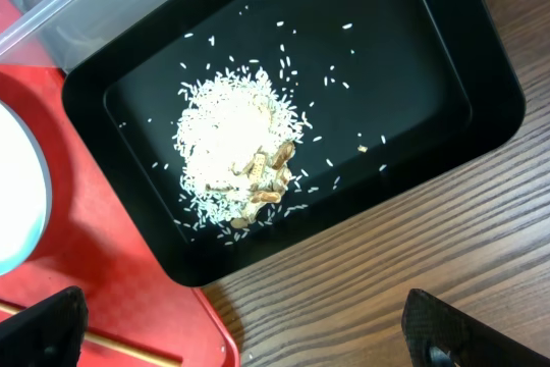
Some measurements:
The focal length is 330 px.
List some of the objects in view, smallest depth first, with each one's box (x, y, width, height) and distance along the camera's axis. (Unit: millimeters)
1. black tray: [63, 0, 462, 286]; 243 mm
2. brown food piece: [249, 153, 17, 35]; 258 mm
3. white rice pile: [175, 68, 129, 156]; 259 mm
4. brown food piece: [272, 142, 22, 28]; 259 mm
5. brown food piece: [273, 165, 19, 31]; 265 mm
6. brown food piece: [251, 191, 30, 12]; 266 mm
7. brown food piece: [241, 202, 26, 22]; 274 mm
8. brown food piece: [230, 218, 20, 11]; 281 mm

